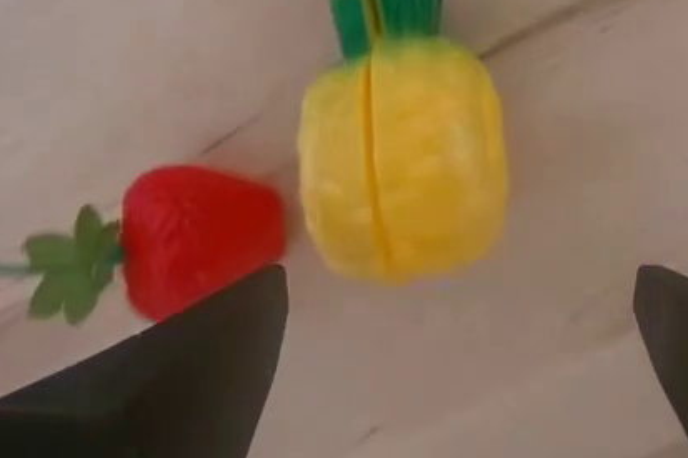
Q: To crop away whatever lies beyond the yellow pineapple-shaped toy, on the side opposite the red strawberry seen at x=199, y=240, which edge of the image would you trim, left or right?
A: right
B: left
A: A
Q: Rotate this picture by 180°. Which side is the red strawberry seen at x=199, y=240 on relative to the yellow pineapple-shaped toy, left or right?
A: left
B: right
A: B
